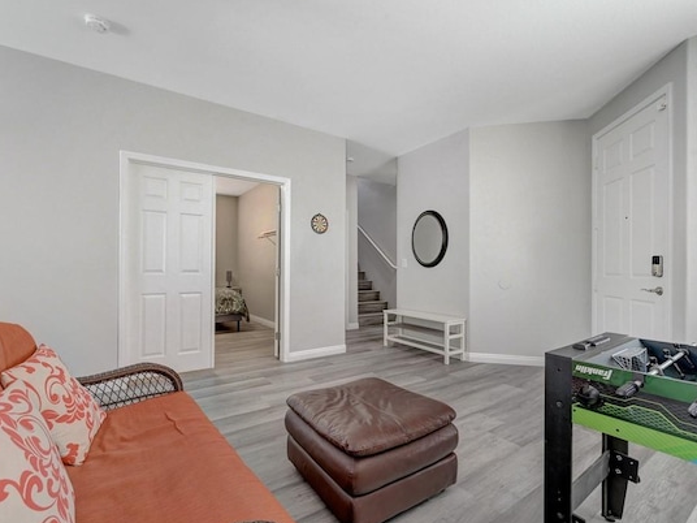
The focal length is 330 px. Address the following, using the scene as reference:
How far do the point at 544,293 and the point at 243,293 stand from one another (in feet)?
18.2

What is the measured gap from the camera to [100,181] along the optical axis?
274 cm

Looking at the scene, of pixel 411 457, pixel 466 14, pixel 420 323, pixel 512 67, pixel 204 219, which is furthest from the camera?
pixel 420 323

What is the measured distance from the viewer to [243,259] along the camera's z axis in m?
7.13

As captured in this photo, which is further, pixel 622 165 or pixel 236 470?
pixel 622 165

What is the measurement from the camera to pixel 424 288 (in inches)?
184

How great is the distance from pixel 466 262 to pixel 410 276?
98 cm

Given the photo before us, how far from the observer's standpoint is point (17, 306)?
2389 mm

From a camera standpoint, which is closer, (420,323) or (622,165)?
(622,165)

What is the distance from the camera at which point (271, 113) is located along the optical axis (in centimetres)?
359

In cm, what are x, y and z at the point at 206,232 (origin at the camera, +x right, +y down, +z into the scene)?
(-156, -32, 348)

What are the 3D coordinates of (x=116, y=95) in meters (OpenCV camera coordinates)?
(-2.07, -1.47, 2.82)

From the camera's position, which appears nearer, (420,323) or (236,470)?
(236,470)

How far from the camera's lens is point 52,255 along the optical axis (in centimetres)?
252

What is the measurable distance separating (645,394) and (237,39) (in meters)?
2.99

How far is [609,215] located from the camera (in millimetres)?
3367

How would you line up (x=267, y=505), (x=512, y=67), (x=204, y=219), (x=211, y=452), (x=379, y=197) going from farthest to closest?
(x=379, y=197), (x=204, y=219), (x=512, y=67), (x=211, y=452), (x=267, y=505)

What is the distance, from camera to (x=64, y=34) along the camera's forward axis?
228 centimetres

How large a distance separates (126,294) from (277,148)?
219 centimetres

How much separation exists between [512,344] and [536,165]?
6.89 ft

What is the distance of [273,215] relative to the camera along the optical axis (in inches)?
237

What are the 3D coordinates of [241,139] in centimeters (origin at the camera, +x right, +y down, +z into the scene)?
(-117, -132, 350)

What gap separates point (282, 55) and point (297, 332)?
2810mm
